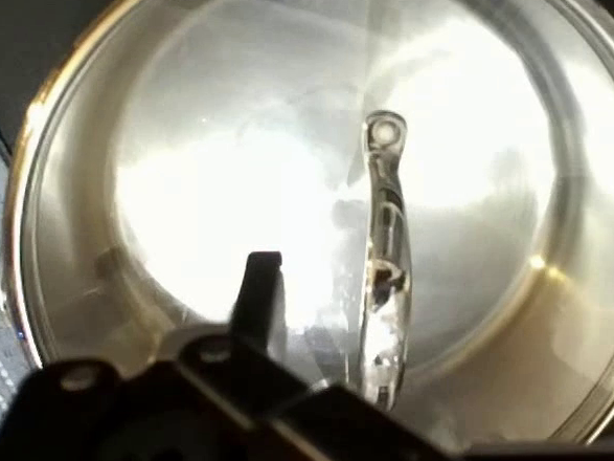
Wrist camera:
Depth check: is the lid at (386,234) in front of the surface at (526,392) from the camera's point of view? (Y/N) Y
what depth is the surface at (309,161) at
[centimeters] 39.8 centimeters
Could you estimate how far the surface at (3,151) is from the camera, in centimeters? 38.5 centimeters
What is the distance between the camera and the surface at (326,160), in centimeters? 39.9 centimeters
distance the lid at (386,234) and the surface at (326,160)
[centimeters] 16.4 centimeters
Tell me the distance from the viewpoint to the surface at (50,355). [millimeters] 305 millimeters
